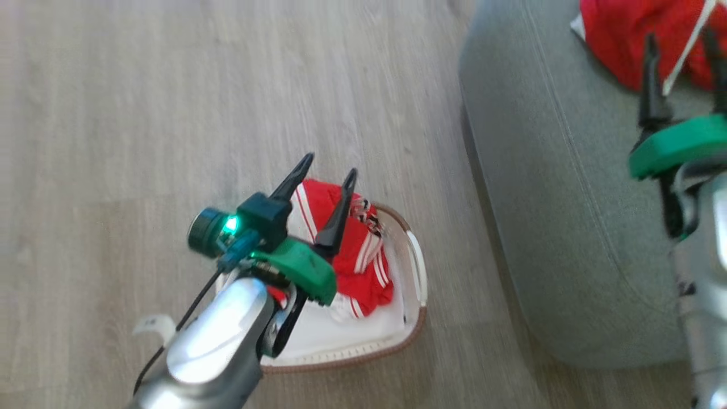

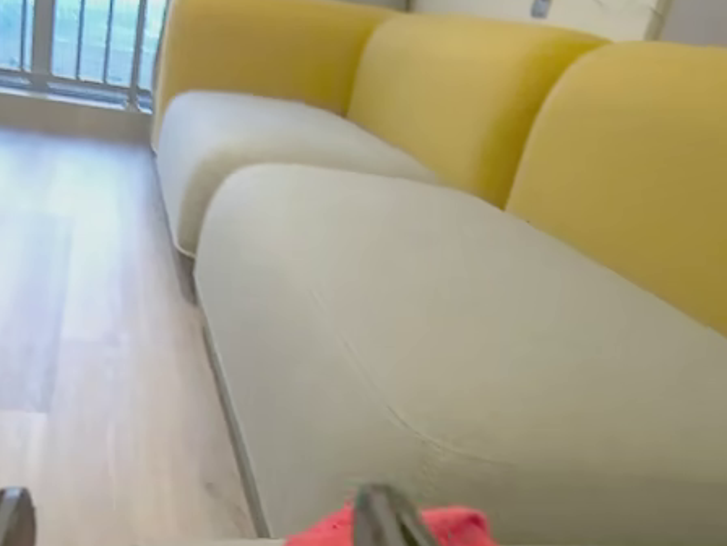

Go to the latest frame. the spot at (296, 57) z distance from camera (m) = 2.7
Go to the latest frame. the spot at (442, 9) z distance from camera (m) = 3.0
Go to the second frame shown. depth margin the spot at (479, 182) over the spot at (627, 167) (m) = 0.4
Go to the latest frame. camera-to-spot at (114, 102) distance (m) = 3.5
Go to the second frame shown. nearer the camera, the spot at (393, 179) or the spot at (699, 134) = spot at (699, 134)
